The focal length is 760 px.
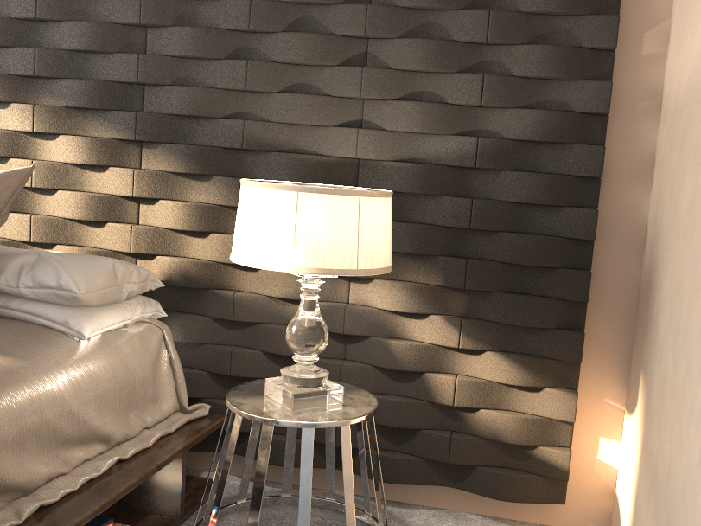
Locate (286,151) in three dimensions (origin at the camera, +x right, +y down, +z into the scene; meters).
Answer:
(-0.22, -0.38, 2.62)

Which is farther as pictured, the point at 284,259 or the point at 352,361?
the point at 352,361

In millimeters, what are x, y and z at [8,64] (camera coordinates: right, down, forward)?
(-1236, -719, 2855)

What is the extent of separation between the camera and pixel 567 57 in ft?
7.66

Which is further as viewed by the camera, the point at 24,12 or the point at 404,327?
the point at 24,12

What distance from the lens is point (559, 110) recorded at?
7.82 feet

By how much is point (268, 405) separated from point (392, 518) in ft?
2.33

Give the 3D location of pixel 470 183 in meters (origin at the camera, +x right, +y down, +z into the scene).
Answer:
(0.40, -0.26, 2.49)

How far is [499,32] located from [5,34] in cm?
176

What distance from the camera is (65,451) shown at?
2108mm

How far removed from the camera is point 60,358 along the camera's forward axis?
7.12 ft

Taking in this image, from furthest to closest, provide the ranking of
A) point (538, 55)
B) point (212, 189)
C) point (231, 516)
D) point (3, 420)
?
point (212, 189) > point (231, 516) > point (538, 55) > point (3, 420)

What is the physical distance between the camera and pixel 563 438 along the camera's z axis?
8.16 feet

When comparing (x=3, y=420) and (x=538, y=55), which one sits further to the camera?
(x=538, y=55)

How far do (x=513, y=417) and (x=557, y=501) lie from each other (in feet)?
1.09

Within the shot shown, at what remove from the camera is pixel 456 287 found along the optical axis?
2.49 metres

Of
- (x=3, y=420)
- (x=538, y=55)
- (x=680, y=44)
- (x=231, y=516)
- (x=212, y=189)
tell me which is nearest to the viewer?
(x=3, y=420)

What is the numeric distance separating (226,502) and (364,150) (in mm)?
1282

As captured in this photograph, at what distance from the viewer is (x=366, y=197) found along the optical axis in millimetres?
2029

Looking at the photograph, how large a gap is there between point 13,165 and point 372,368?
1.51 meters

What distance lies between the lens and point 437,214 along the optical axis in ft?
8.21

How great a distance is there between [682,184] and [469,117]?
0.86m

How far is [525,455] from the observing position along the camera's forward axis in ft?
8.25
